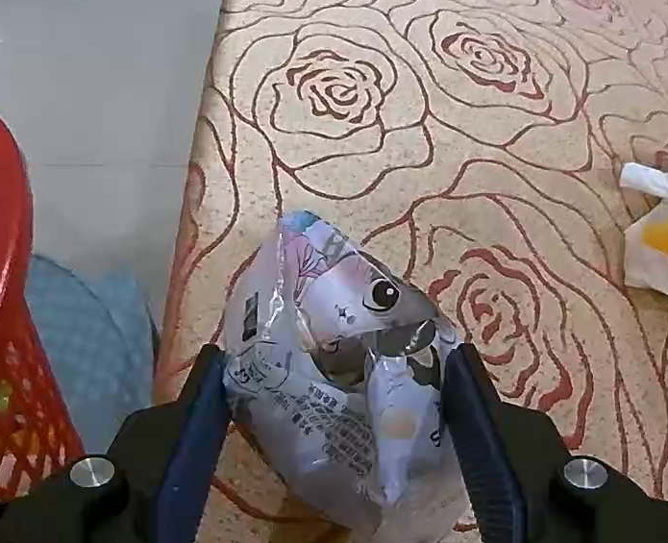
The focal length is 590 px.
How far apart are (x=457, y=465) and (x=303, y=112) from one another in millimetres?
192

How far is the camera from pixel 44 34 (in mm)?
1052

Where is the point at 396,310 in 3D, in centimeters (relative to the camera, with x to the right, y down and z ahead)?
(1.3, 0.8, 12.4)

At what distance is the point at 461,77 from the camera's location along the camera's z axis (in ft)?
0.981

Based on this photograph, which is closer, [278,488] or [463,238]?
[278,488]

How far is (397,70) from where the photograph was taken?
0.297m

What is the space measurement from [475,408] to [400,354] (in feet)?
0.076

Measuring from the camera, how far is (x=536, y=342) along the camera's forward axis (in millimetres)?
196

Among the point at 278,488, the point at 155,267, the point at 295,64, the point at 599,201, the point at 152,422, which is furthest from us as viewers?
the point at 155,267

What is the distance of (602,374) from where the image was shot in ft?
0.622

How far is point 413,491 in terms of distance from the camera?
11.1cm

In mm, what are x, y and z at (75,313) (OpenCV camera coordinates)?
(-148, 26, 319)

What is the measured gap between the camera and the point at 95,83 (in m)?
0.953

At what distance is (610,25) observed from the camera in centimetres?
37.4

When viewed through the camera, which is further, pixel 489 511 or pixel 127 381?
pixel 127 381

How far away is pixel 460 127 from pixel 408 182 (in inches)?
1.99

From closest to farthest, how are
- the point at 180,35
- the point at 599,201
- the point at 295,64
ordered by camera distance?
the point at 599,201 < the point at 295,64 < the point at 180,35

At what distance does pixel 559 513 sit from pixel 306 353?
0.059 metres

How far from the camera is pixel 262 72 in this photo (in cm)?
28.3

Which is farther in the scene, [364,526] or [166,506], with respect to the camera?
[364,526]

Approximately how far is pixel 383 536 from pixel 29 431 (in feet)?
0.304

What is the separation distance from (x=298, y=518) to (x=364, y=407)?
2.35 inches

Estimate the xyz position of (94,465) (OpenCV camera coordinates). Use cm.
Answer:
(-3.4, 2.9, 7.8)
